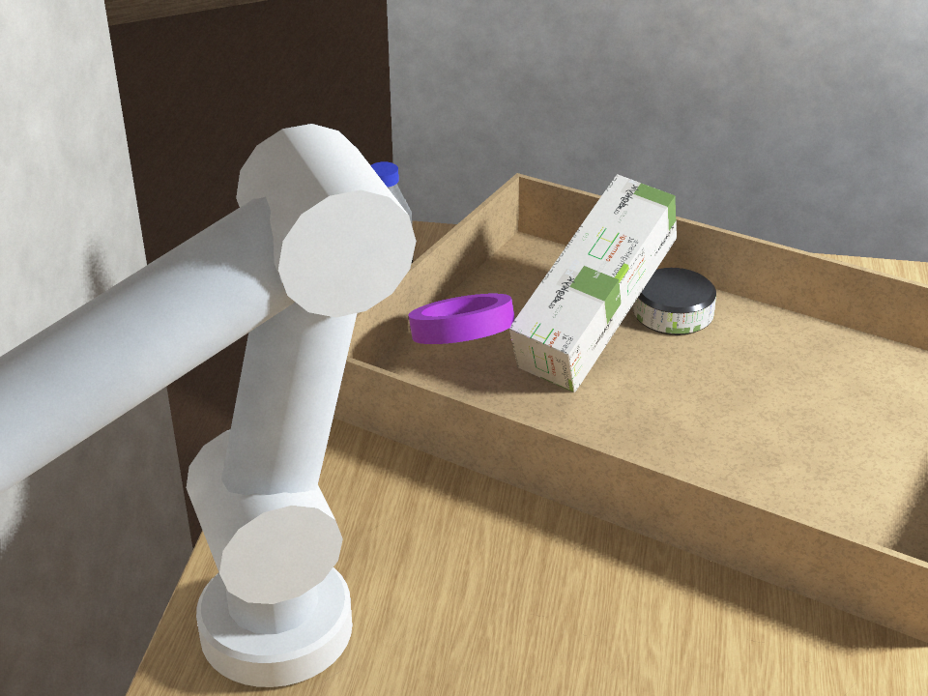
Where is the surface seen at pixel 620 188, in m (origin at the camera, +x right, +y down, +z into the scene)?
(0.159, -0.162, 1.410)

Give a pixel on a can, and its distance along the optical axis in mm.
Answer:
[676, 302], 1432 mm

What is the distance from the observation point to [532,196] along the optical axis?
1581 millimetres

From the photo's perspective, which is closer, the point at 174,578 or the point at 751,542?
the point at 751,542

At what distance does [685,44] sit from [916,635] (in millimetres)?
913

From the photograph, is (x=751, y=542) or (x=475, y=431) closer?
(x=751, y=542)

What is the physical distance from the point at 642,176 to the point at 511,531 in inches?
31.99

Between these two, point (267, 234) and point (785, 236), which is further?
point (785, 236)

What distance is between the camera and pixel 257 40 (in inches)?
154.64

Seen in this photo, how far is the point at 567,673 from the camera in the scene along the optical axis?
3.533ft

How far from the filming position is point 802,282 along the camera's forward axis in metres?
1.455

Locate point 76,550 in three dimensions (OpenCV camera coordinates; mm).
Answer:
(-454, 237, 1625)

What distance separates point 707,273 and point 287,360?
699 mm

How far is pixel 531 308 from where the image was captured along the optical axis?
1343mm

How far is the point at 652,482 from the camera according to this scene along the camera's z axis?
3.825 ft

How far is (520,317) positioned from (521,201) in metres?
0.289

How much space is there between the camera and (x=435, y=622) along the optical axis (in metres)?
1.121

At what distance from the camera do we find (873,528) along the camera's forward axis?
120.4cm
